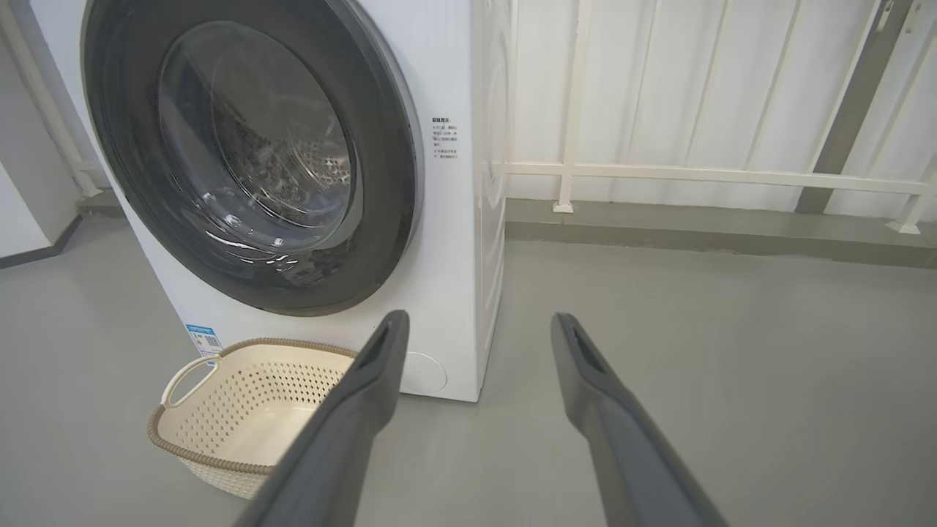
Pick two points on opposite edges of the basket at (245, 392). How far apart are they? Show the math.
True span ≈ 23.2 cm
Endpoints: (189, 468), (285, 339)
Span in the image = √((285 - 189)² + (468 - 339)²) = 161 px
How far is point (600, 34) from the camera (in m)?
1.016
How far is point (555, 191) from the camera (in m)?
1.271
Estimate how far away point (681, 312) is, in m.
0.870
